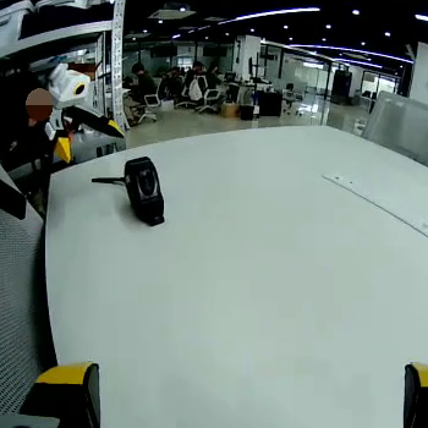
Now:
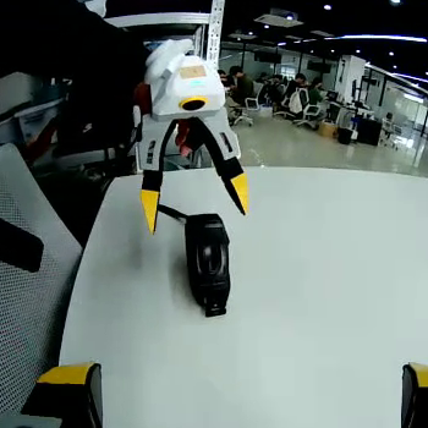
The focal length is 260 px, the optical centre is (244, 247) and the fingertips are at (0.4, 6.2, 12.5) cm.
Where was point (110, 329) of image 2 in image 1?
[79, 271]
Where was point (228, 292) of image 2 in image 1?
[163, 205]
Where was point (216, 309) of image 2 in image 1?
[157, 218]
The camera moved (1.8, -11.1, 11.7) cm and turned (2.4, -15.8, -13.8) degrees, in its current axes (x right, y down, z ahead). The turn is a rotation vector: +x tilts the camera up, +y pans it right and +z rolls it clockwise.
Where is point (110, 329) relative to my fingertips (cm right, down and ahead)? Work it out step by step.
In image 1: (79, 271)
Lens distortion: too large to triangulate
Depth ≈ 25.0 cm
Right of the camera ≈ -14.8 cm
Down from the camera ≈ 9.1 cm
Offset = (right, down, depth) - fingertips = (-14.8, 9.1, 25.0) - (0.4, 6.2, 12.5) = (-15.2, 2.9, 12.5) cm
Is that point where the fingertips would close? no
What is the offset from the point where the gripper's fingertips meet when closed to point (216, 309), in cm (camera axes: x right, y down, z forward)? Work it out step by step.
In image 1: (157, 218)
Lens distortion: small
Without the rotation = (157, 218) rotated by (-2.4, 15.8, 13.8) degrees = (239, 220)
Shift in y = 220 - 309 = -89 px
Pixels from centre = 220 - 247 = -27 px
Depth = (focal length × move down - pixels from centre × move ahead) / shift = (260 × (-11.1) - (-27) × 11.7) / (-89) = (-2886 - (-315.9)) / (-89) = -2570.1 / (-89) = 28.9 cm
Right of the camera ≈ -3.3 cm
Down from the camera ≈ 7.1 cm
Offset = (right, down, depth) - fingertips = (-3.3, 7.1, 28.9) - (0.4, 6.2, 12.5) = (-3.7, 0.9, 16.4) cm
Is that point where the fingertips would close? no
